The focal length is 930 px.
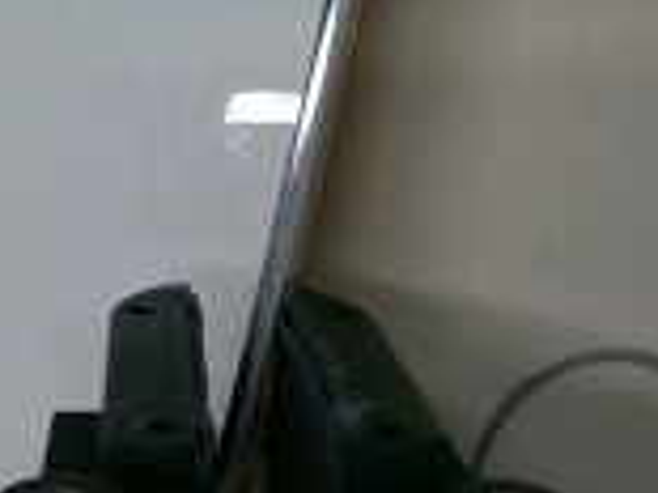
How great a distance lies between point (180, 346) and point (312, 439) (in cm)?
1.6

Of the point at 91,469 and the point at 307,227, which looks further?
the point at 307,227

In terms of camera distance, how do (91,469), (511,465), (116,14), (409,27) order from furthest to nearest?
(116,14) > (409,27) > (511,465) > (91,469)

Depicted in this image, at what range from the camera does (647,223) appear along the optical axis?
108 mm

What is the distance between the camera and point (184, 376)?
82 mm

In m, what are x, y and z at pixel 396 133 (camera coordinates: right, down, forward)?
(0.008, -0.014, 0.125)

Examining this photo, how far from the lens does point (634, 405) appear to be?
0.103 m

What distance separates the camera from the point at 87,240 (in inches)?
5.64

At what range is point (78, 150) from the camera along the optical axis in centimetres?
15.0

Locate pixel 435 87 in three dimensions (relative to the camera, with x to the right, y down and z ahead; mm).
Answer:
(13, -20, 125)

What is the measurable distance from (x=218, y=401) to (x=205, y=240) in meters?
0.033

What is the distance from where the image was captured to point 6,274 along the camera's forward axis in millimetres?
149

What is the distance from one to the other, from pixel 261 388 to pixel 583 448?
0.036 metres

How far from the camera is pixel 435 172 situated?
0.121m

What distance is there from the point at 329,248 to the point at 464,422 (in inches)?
1.15

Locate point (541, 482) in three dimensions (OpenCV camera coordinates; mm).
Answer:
(22, 25, 104)

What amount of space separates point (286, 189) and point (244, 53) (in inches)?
1.13

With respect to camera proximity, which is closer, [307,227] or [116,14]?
[307,227]

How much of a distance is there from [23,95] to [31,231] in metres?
0.027

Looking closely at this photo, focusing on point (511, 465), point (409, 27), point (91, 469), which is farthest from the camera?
point (409, 27)

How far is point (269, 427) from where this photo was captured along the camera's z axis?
93 mm

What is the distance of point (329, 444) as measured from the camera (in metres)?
0.075

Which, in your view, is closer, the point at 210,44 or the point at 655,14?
the point at 655,14
